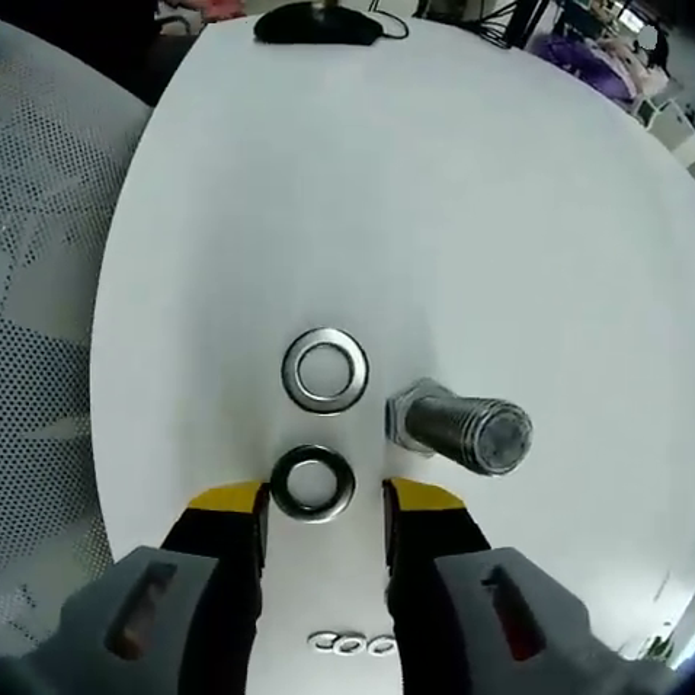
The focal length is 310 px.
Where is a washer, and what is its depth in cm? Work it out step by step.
Location: (333, 403)
Opposite edges: (282, 370), (368, 370)
Span in pixels = 368 − 282 = 86 px
Actual span ≈ 3.7 cm
Depth = focal length × actual span ÷ span in pixels = 310 × 3.7 ÷ 86 = 13.3 cm
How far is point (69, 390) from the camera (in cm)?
15.0
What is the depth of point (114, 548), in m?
0.123
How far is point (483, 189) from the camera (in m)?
0.143
